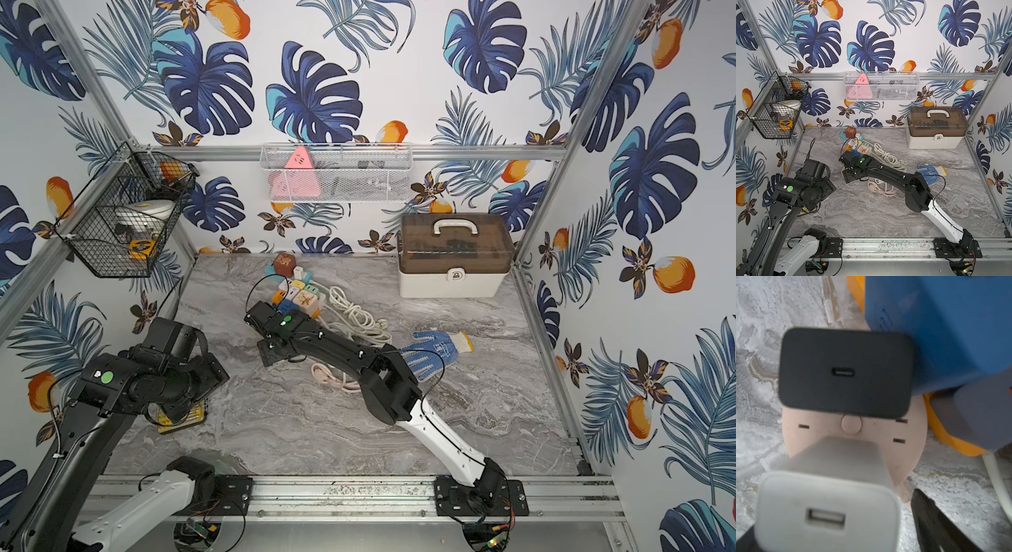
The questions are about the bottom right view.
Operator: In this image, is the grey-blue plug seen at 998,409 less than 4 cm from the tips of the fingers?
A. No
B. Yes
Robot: A. No
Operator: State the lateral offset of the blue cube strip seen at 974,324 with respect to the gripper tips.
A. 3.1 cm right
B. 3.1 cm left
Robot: A. 3.1 cm right
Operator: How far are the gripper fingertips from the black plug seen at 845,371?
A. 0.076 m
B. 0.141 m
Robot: A. 0.076 m
